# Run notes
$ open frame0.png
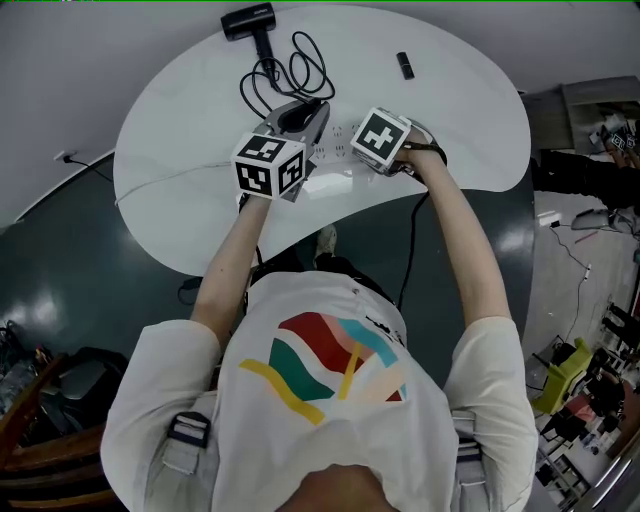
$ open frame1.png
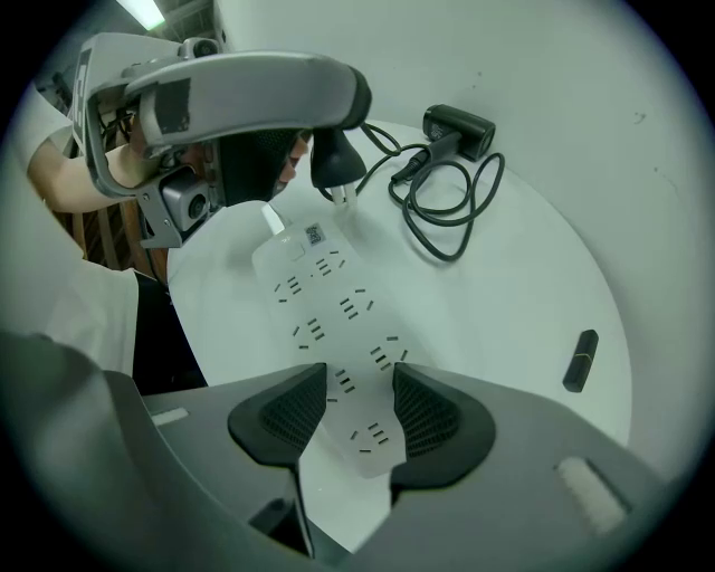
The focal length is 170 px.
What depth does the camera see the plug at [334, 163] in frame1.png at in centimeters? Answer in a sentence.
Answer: The plug at [334, 163] in frame1.png sits 11.0 cm from the camera.
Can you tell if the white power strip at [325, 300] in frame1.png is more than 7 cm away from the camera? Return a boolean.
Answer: true
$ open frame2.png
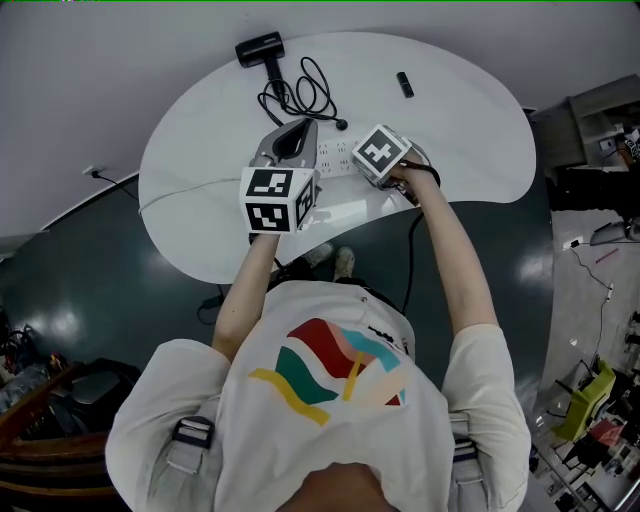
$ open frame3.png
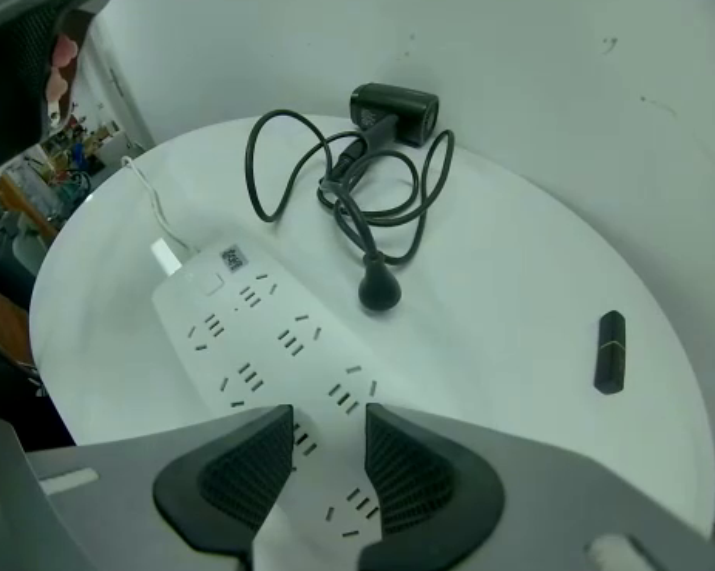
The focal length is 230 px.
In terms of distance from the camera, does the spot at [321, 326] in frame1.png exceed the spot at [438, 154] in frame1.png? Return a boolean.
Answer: false
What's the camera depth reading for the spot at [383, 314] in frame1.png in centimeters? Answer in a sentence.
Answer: The camera sees the spot at [383, 314] in frame1.png at a depth of 11.5 cm.
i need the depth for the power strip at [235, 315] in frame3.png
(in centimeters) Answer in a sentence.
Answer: The power strip at [235, 315] in frame3.png lies at roughly 12.6 cm from the camera.
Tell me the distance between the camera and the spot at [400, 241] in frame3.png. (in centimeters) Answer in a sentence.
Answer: From the lens, the spot at [400, 241] in frame3.png is about 20.5 cm away.
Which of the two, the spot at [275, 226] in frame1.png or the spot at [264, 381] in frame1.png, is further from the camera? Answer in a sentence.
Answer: As for the spot at [275, 226] in frame1.png and the spot at [264, 381] in frame1.png, the farther away is the spot at [275, 226] in frame1.png.
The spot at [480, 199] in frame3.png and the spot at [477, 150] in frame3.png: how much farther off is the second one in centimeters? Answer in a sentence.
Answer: The depth of the spot at [477, 150] in frame3.png exceeds that of the spot at [480, 199] in frame3.png by 5.8 cm.
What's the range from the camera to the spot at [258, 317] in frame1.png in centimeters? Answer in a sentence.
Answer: The z-distance from the camera to the spot at [258, 317] in frame1.png is 15.4 cm.
